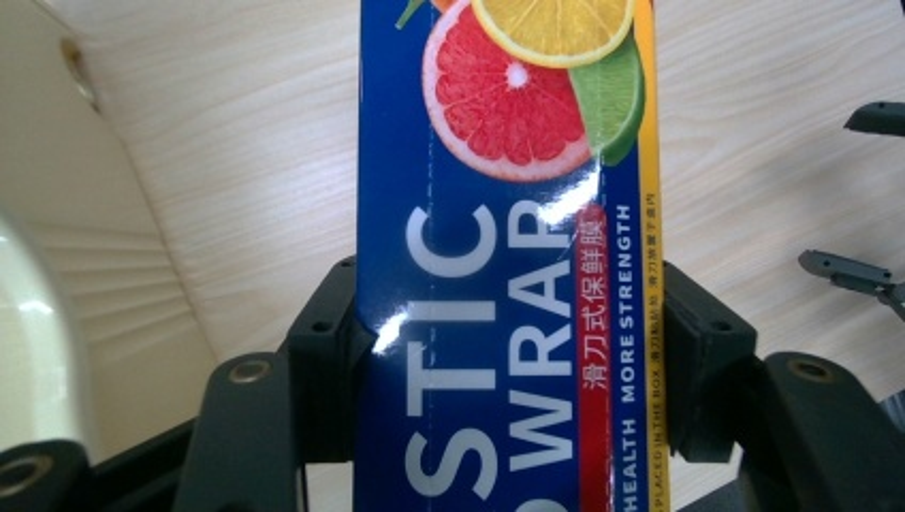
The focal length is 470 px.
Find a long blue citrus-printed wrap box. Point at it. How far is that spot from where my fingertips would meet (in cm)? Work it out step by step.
Where the fingertips would meet: at (492, 287), depth ≈ 11.4 cm
Long blue citrus-printed wrap box: at (511, 293), depth ≈ 7.9 cm
Forward = object depth − fingertip depth = 7.9 − 11.4 = -3.5 cm
Right of the fingertips ≈ 0.0 cm
Down from the fingertips ≈ -0.1 cm
Distance = √(forward² + right² + down²) = √((-3.5)² + 0.0² + (-0.1)²) = 3.5 cm
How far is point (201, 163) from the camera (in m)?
0.271
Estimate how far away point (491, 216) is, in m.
0.080
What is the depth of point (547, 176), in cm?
8.1
